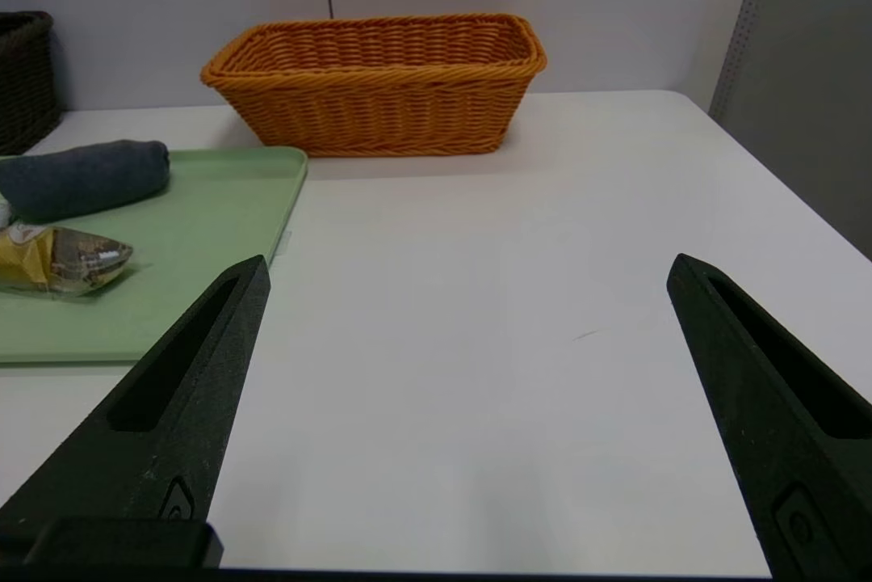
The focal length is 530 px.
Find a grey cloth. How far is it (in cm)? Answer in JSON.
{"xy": [81, 180], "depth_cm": 40.3}
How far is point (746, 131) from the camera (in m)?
0.658
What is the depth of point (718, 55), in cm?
58.8
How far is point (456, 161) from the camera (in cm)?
47.5
